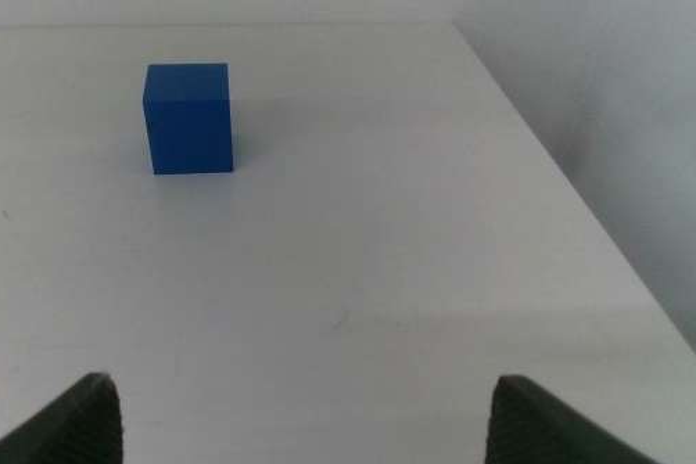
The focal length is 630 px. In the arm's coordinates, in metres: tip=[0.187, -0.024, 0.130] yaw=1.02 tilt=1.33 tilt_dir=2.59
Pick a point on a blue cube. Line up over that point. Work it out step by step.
Blue cube: pixel (189, 118)
Spot straight below the gripper: below the picture
Offset right in the picture: about -0.056 m
Offset up in the picture: about 0.271 m
Picture right, in the arm's axes = (cos(yaw), sin(yaw)) = (cos(1.02), sin(1.02)) = (0.523, 0.852)
Picture up, in the arm's axes = (-sin(yaw), cos(yaw)) = (-0.852, 0.523)
Move = offset right * picture right + offset up * picture up = -0.056 * (0.523, 0.852) + 0.271 * (-0.852, 0.523) = (-0.260, 0.094) m
Goal = tip + move = (0.187, -0.024) + (-0.260, 0.094) = (-0.073, 0.070) m
Distance to move = sqrt((-0.260)^2 + 0.094^2) = 0.276 m
Already lined up (within 0.02 m)? 0.276 >= 0.02, so no
